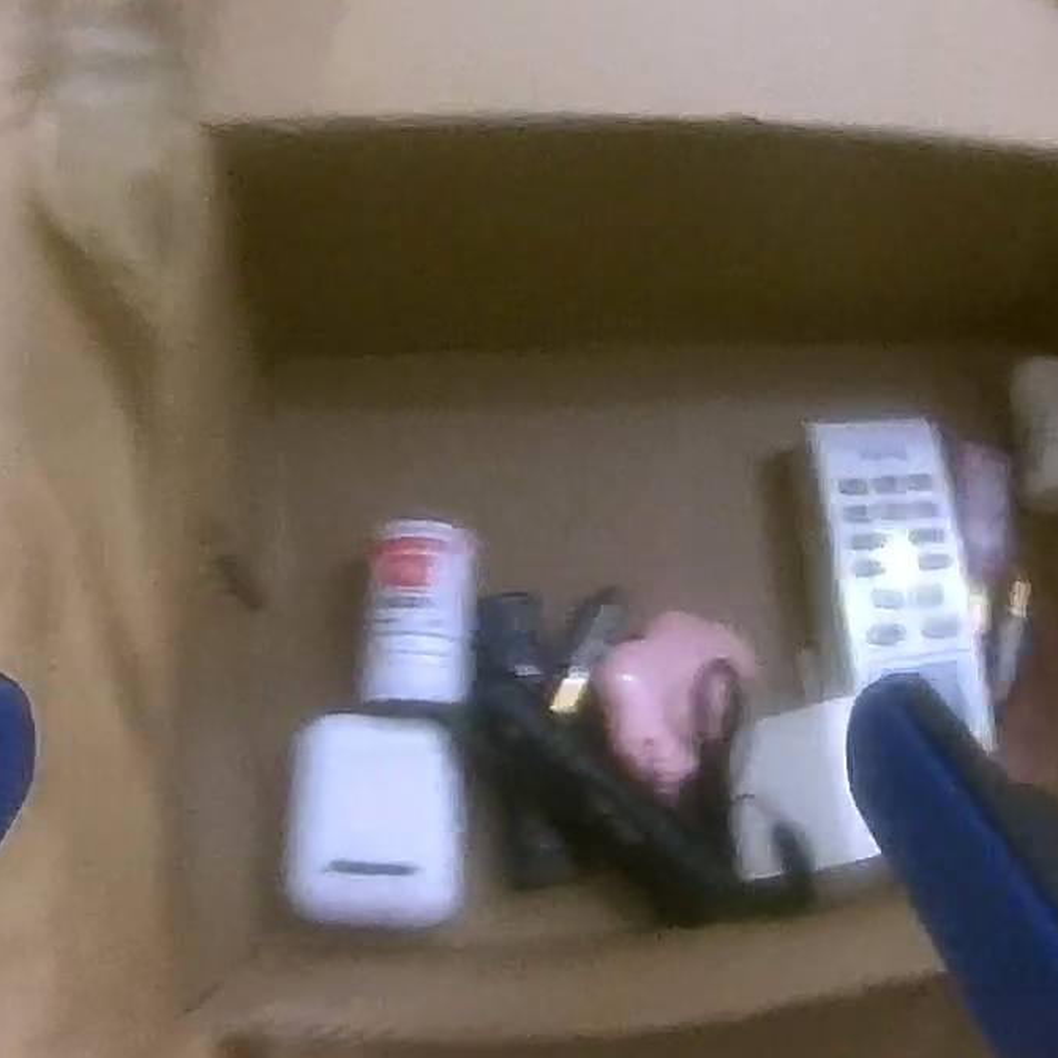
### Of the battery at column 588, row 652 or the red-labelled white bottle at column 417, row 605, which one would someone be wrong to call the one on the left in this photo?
the battery

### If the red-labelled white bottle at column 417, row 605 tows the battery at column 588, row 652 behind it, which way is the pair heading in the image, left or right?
left

